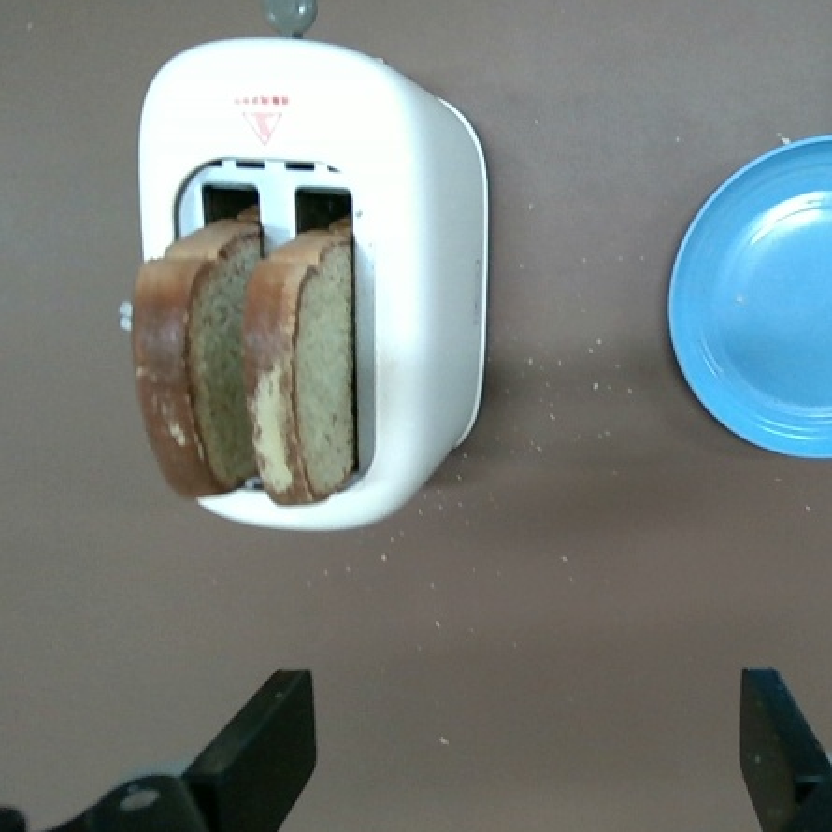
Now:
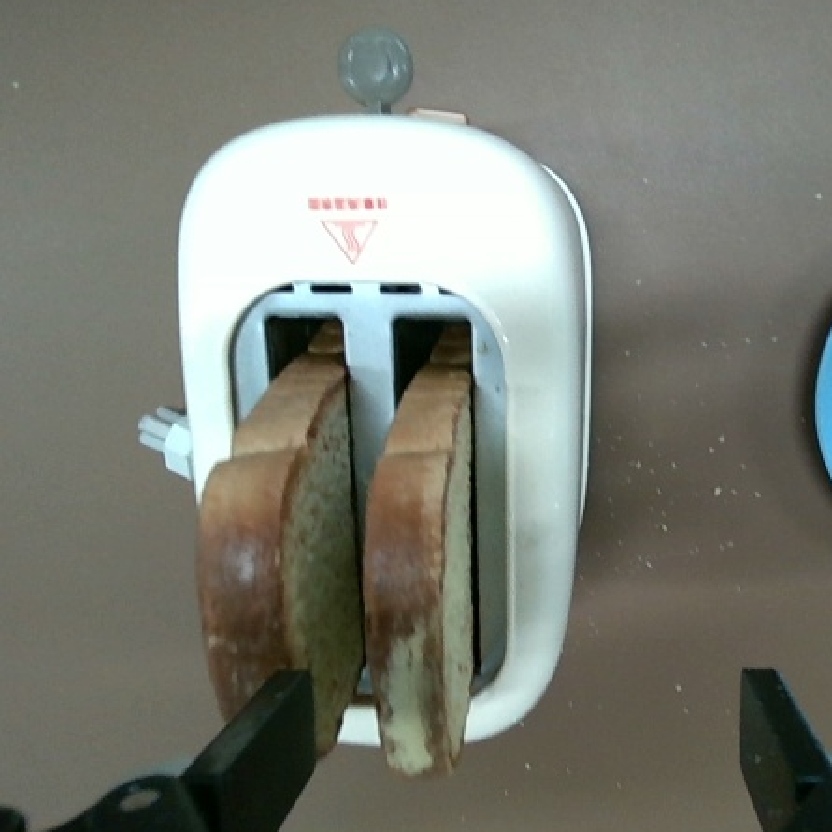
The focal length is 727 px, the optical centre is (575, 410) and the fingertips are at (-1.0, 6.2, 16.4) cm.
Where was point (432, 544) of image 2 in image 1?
[288, 311]
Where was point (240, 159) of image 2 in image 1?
[185, 65]
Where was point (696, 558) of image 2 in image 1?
[578, 444]
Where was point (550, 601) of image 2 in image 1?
[407, 405]
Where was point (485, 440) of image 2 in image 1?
[361, 284]
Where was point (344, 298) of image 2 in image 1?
[260, 172]
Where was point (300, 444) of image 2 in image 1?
[212, 258]
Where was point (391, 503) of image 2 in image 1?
[263, 284]
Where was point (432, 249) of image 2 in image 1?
[322, 135]
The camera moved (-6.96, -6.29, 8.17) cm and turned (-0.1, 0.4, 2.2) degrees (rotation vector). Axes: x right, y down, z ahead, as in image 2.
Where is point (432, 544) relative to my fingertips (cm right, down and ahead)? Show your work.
Same point in image 1: (288, 311)
Lens distortion: small
Without the rotation = (288, 311) rotated by (0.1, -0.4, -2.2) degrees = (278, 321)
Disparity in y = 321 - 544 = -223 px
Pixels from centre = 321 - 410 = -89 px
Depth = (focal length * move down - pixels from centre * move ahead) / disparity = (727 * (-6.29) - (-89) * 8.17) / (-223) = (-4572.83 - (-727.13)) / (-223) = -3845.7 / (-223) = 17.2 cm
Right of the camera = (x - centre x) * depth / focal length = (432 - 575) * 17.2 / 727 = -3.4 cm
Down from the camera = (y - centre y) * depth / focal length = (544 - 410) * 17.2 / 727 = 3.2 cm
Offset = (right, down, depth) - fingertips = (-3.4, 3.2, 17.2) - (-1.0, 6.2, 16.4) = (-2.4, -3.0, 0.8) cm
Is that point where the fingertips would close? no
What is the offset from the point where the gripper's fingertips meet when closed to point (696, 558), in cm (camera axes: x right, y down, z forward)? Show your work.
Same point in image 1: (578, 444)
Lens distortion: small
Without the rotation = (578, 444) rotated by (0.1, -0.4, -2.2) degrees = (574, 443)
Disparity in x = 574 - 696 = -122 px
Pixels from centre = 574 - 575 = -1 px
Depth = (focal length * move right - pixels from centre * move ahead) / disparity = (727 * (-6.96) - (-1) * 8.17) / (-122) = (-5059.92 - (-8.17)) / (-122) = -5051.75 / (-122) = 41.4 cm
Right of the camera = (x - centre x) * depth / focal length = (696 - 575) * 41.4 / 727 = 6.9 cm
Down from the camera = (y - centre y) * depth / focal length = (558 - 410) * 41.4 / 727 = 8.4 cm
Offset = (right, down, depth) - fingertips = (6.9, 8.4, 41.4) - (-1.0, 6.2, 16.4) = (7.9, 2.2, 25.0) cm
Is that point where the fingertips would close? no
